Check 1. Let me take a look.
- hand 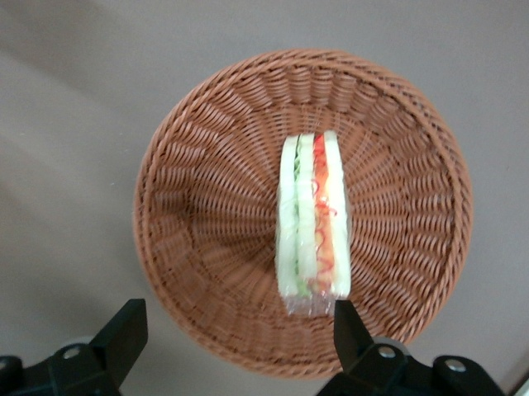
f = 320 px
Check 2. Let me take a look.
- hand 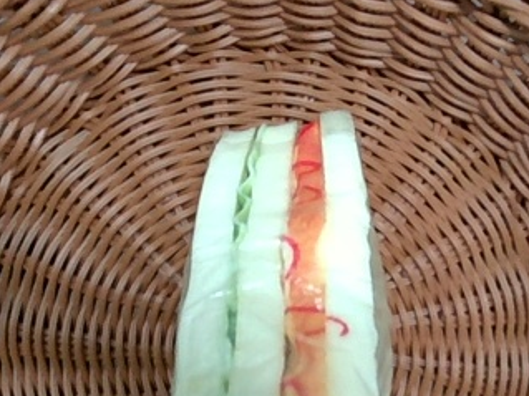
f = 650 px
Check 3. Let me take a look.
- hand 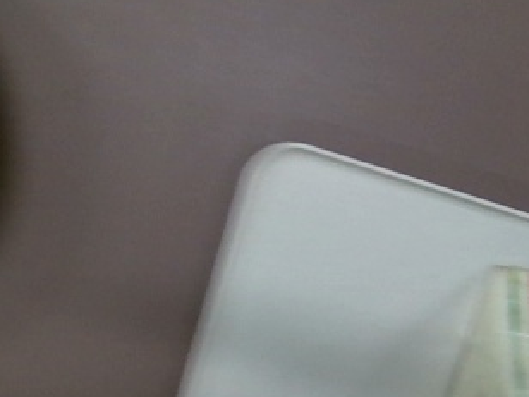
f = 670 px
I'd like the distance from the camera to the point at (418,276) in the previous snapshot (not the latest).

about 23 cm

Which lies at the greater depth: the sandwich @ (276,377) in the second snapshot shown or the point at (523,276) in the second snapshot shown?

the point at (523,276) in the second snapshot shown

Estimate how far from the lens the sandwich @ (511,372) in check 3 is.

about 45 cm

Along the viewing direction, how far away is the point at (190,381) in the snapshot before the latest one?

about 15 cm

